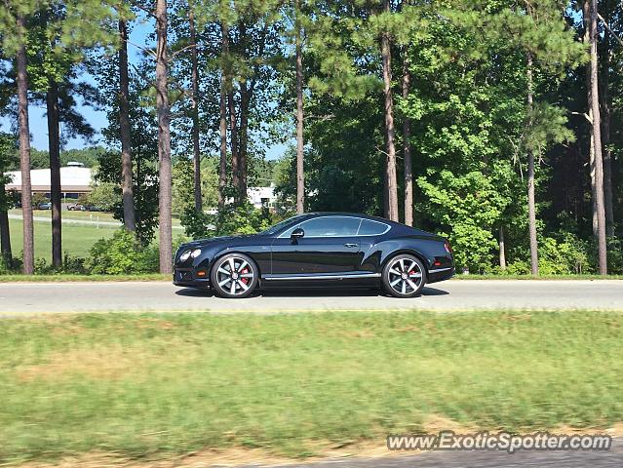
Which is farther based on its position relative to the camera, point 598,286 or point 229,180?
point 229,180

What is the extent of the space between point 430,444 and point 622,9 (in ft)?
129

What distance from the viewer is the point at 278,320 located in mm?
9102

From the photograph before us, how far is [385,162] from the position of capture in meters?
33.5

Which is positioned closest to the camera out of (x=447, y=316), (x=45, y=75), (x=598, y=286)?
(x=447, y=316)

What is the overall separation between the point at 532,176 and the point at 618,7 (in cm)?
1366

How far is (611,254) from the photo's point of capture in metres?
34.9

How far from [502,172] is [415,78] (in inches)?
237

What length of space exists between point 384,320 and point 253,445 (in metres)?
4.76

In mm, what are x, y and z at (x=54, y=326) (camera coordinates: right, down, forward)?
(-3267, 1170, 8547)

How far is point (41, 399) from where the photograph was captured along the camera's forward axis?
5555 millimetres

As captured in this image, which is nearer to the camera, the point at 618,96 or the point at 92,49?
the point at 92,49

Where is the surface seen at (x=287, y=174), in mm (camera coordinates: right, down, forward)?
(-2851, -7013, 78750)

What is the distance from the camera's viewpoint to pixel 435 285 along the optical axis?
14.8m

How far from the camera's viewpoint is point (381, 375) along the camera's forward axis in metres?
6.45

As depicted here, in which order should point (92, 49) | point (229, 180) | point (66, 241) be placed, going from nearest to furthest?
1. point (92, 49)
2. point (229, 180)
3. point (66, 241)

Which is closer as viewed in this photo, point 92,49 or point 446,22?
point 92,49

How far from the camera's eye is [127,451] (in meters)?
4.53

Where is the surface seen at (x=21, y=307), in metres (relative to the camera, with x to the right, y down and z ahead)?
(-4.64, 1.18, 10.80)

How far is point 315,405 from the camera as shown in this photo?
549 cm

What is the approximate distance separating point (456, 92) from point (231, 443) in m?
27.6

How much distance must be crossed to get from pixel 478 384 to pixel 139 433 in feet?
10.2

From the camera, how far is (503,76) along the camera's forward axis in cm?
3180
